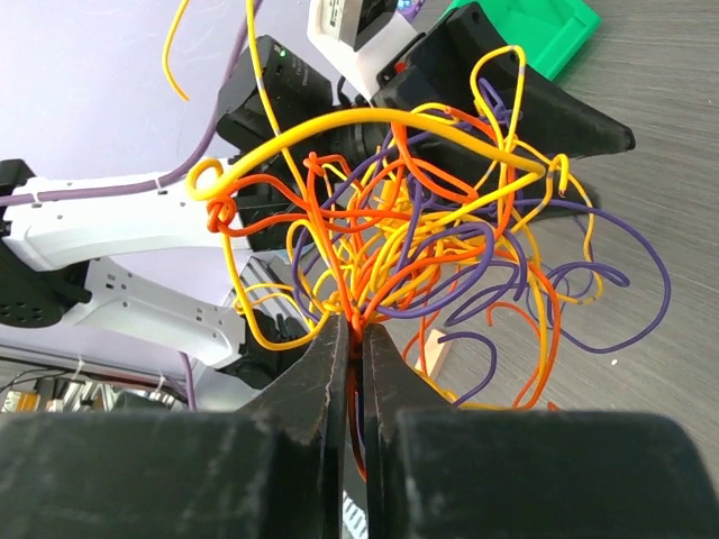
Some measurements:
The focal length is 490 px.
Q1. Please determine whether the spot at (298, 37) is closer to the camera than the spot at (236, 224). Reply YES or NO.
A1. NO

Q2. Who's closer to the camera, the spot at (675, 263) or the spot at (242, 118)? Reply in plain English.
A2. Measured from the camera, the closer of the spot at (675, 263) and the spot at (242, 118) is the spot at (242, 118).

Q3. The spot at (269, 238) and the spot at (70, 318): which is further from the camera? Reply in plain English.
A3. Of the spot at (269, 238) and the spot at (70, 318), the one with the larger depth is the spot at (70, 318).

